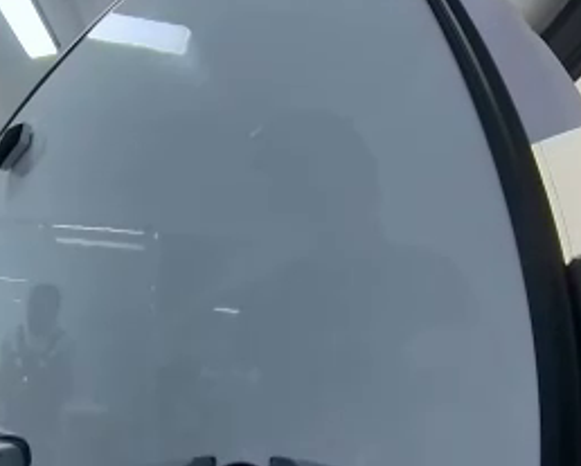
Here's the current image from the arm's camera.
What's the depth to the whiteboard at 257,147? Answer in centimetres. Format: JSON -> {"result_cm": 25.4}
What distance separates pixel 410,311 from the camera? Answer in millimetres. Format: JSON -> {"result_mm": 170}
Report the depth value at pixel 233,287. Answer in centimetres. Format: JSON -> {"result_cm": 22.6}
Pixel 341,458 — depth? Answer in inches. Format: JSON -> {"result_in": 6.2}
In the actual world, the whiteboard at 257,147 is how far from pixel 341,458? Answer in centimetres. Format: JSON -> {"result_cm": 21.4}
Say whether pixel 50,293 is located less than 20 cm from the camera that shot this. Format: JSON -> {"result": false}
